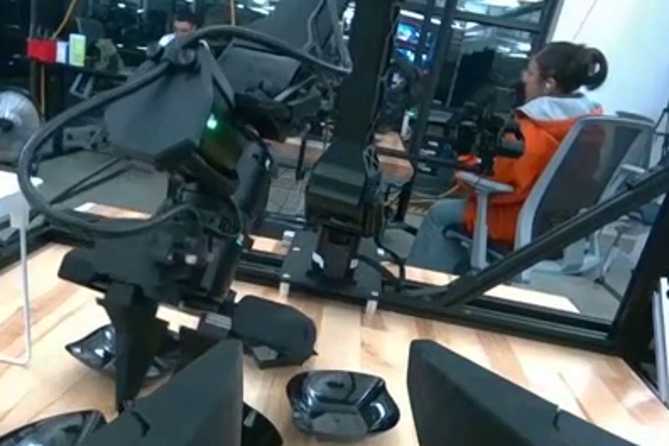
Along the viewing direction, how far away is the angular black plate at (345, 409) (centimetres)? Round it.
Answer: approximately 42 centimetres
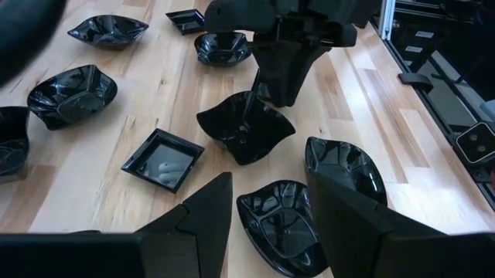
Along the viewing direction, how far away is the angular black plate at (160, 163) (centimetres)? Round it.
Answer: approximately 27 centimetres
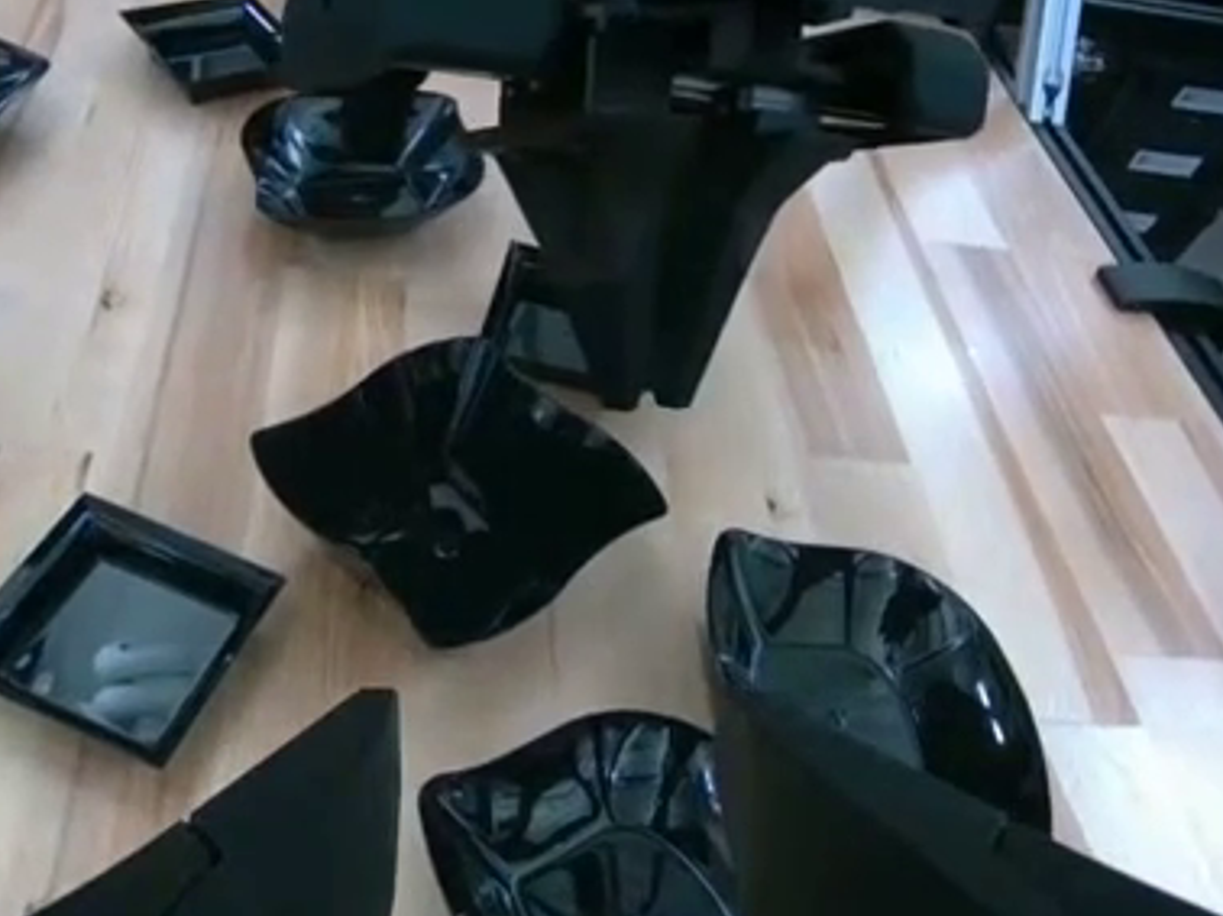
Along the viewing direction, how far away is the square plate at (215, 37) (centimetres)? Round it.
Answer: approximately 45 centimetres
